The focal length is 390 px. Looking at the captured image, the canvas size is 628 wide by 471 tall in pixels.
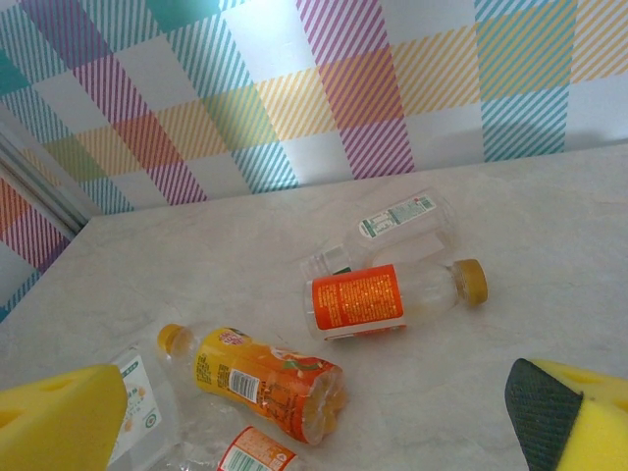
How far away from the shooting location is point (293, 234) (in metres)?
0.515

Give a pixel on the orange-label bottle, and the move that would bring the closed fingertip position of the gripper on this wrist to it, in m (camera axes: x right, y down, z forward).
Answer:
(361, 299), offset (0.043, 0.019, 0.239)

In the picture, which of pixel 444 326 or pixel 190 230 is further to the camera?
pixel 190 230

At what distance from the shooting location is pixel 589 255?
347mm

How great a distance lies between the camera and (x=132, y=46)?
1.618 ft

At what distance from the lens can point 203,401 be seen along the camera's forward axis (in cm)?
38.0

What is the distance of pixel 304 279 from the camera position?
45.1 cm

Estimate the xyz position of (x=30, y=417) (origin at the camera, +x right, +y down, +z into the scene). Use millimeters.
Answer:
(-48, 31, 66)

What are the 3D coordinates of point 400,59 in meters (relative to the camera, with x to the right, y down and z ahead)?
(0.103, -0.199, 0.430)

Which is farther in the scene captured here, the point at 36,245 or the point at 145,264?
the point at 36,245

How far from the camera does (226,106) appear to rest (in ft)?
1.728

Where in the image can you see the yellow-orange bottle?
(265, 383)

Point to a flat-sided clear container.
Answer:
[137, 402]

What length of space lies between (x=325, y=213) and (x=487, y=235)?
20.6 cm

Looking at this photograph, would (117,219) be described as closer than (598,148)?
No

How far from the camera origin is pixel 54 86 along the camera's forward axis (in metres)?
0.569

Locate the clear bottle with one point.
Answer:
(392, 224)

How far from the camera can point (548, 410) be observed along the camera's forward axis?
0.254 ft

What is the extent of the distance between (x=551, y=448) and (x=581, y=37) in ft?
1.444

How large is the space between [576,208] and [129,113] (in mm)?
593

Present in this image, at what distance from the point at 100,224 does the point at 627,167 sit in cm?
81.6
